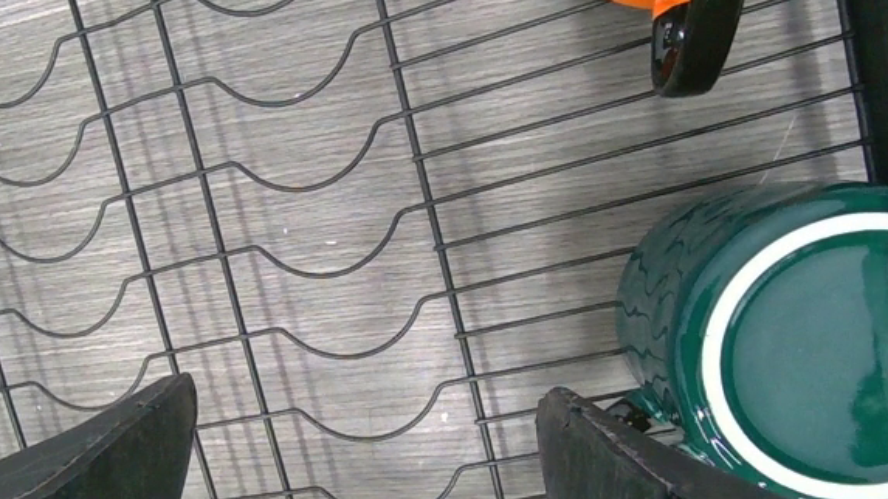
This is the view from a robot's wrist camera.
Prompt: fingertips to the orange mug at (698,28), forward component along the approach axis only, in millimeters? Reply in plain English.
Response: To be level with the orange mug at (698,28), the gripper must still advance 92 mm.

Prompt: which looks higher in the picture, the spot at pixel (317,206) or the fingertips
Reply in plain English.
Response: The spot at pixel (317,206) is higher in the picture.

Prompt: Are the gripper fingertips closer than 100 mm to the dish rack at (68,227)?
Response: no

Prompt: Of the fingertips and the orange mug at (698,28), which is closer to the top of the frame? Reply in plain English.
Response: The orange mug at (698,28) is closer to the top edge than the fingertips.

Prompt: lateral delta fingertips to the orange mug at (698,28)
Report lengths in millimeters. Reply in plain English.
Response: For the fingers to line up with the orange mug at (698,28), the hand should shift 89 mm to the right.

